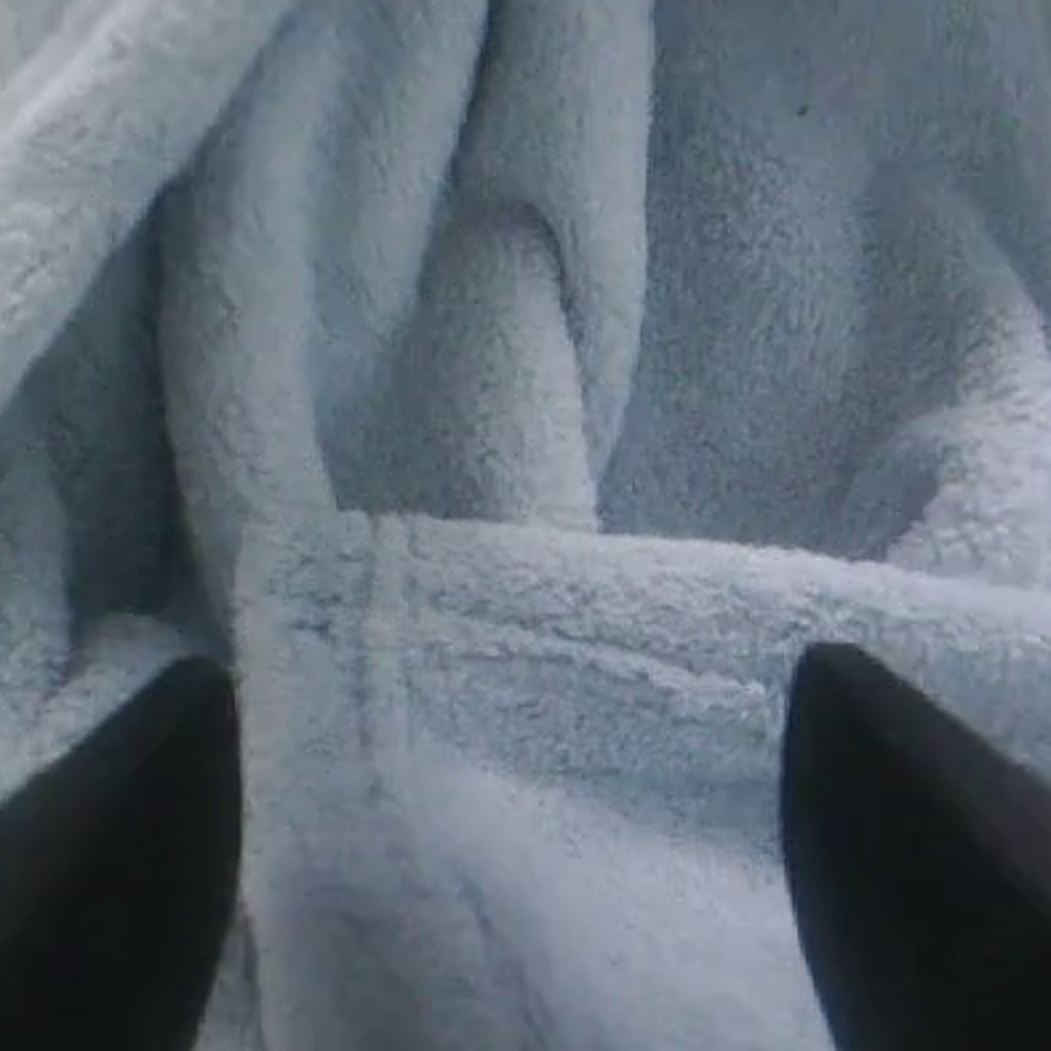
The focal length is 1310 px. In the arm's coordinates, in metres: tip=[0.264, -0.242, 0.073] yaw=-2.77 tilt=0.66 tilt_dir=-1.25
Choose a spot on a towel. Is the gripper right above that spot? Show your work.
Towel: pixel (484, 310)
Spot straight below the gripper: (499, 832)
Offset right in the picture ≈ -0.003 m
Offset up in the picture ≈ 0.072 m
Picture right, in the arm's axes = (cos(yaw), sin(yaw)) = (cos(-2.77), sin(-2.77)) = (-0.932, -0.363)
Picture up, in the arm's axes = (-sin(yaw), cos(yaw)) = (0.363, -0.932)
Move = offset right × picture right + offset up × picture up = -0.003 × (-0.932, -0.363) + 0.072 × (0.363, -0.932) = (0.029, -0.066) m
Target = tip + move = (0.264, -0.242) + (0.029, -0.066) = (0.293, -0.308) m
Length of the move = √(0.029² + (-0.066)²) = 0.072 m
Lined up (within 0.02 m)? 0.072 ≥ 0.02, so no
